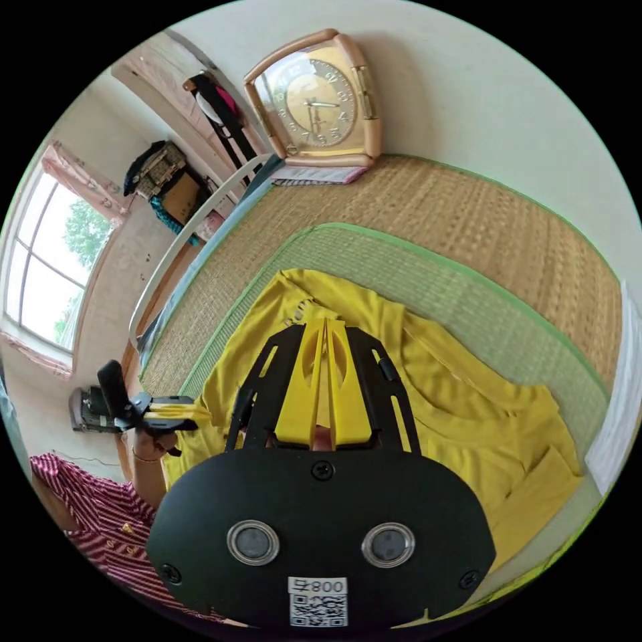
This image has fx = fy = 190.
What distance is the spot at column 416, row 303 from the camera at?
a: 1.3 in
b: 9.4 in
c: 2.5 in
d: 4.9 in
b

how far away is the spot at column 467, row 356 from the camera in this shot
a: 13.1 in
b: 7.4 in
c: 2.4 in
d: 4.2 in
b

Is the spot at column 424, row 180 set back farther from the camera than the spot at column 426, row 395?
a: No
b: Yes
b

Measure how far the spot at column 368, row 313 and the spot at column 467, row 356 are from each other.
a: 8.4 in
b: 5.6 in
b

